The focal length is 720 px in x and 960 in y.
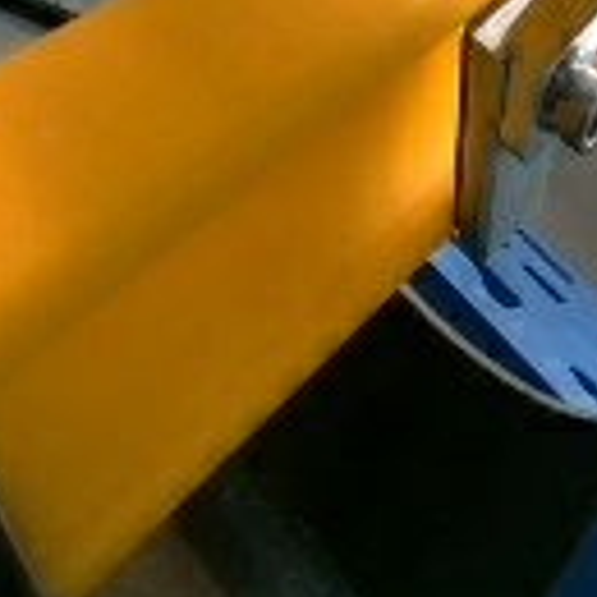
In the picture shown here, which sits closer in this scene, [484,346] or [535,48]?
[535,48]

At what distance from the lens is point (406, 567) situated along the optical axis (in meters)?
0.16

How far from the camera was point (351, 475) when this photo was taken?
0.556 feet

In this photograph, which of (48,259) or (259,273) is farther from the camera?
(259,273)

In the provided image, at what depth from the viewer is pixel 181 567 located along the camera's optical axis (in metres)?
0.14

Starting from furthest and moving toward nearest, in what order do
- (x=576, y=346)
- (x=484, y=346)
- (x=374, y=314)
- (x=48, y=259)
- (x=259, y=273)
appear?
(x=576, y=346)
(x=484, y=346)
(x=374, y=314)
(x=259, y=273)
(x=48, y=259)

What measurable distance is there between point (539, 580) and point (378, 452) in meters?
0.04

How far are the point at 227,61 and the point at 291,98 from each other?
11mm

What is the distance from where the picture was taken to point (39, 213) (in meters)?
0.09

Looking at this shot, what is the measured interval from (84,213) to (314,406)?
0.09 meters

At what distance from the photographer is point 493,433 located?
149 millimetres

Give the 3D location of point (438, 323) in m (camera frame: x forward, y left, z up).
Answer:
(0.159, -0.032, -0.004)

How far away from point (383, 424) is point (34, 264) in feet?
0.31

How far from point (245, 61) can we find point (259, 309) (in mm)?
29

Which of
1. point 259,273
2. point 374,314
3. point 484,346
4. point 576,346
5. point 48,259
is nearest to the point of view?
point 48,259

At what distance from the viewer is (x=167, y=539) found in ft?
0.49

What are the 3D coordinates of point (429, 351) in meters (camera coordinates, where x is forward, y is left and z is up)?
(0.158, -0.029, -0.009)

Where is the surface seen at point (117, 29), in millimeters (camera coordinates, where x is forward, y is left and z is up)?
(107, 26, 29)

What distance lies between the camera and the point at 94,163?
3.72 inches

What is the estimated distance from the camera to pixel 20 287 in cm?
8.7

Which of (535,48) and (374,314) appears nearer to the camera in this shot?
(535,48)

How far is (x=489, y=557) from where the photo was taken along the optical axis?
5.89 inches
